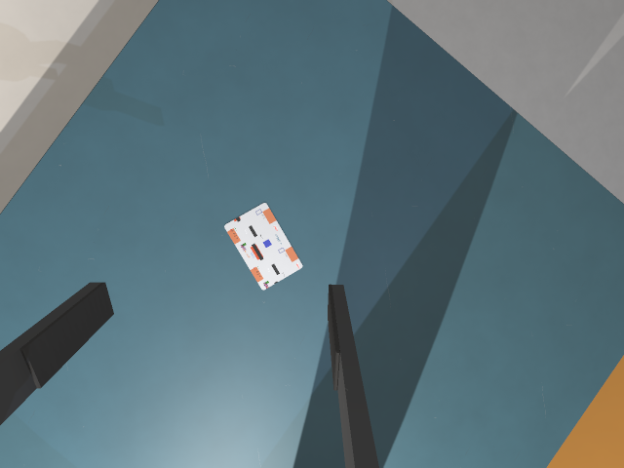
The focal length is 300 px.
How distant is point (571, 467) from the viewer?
0.407 meters

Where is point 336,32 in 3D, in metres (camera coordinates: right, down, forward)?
(0.028, -0.226, 0.338)

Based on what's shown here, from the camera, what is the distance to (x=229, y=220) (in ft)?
1.103

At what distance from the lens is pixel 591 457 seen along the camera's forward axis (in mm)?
396

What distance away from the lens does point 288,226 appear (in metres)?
0.343

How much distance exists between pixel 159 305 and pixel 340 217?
0.226 metres

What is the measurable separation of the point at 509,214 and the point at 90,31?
0.794 m

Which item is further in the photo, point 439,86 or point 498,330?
point 498,330

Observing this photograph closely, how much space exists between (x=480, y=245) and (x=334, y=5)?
326 millimetres

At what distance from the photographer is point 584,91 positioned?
47.08 inches

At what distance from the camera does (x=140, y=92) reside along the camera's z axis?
0.320 metres

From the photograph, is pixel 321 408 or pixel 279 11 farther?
pixel 321 408

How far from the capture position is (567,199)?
0.377 metres

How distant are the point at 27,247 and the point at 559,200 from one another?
614mm

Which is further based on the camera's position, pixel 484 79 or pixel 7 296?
pixel 484 79

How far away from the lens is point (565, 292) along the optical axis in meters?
0.384

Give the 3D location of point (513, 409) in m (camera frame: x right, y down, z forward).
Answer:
(0.258, 0.224, 0.384)
